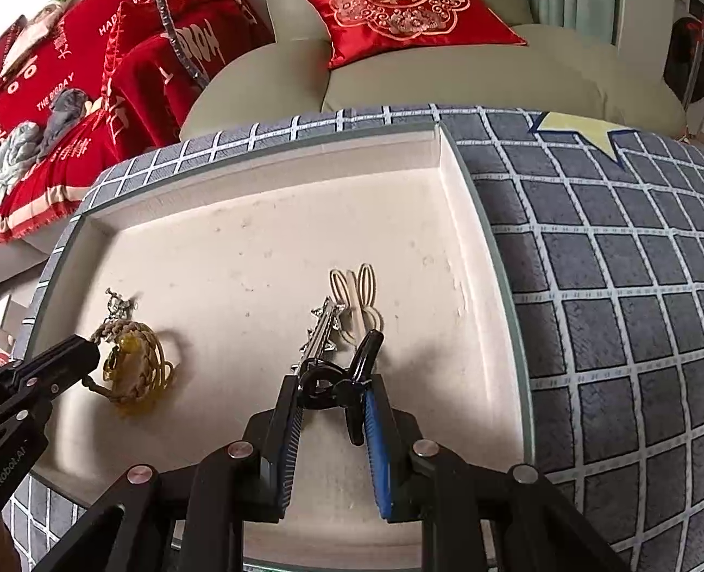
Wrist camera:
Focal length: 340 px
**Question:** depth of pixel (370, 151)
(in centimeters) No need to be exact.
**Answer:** 19 centimetres

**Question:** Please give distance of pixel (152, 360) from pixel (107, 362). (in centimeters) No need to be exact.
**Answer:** 4 centimetres

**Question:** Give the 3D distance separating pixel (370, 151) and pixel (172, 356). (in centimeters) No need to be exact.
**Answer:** 16 centimetres

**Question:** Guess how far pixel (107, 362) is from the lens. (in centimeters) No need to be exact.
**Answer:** 16 centimetres

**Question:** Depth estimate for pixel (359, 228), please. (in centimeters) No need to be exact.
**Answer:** 18 centimetres

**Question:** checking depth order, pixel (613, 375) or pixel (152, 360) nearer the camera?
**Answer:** pixel (613, 375)

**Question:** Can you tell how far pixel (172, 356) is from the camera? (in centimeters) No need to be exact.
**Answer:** 16 centimetres

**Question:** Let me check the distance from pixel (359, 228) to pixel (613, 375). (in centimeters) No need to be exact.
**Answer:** 16 centimetres

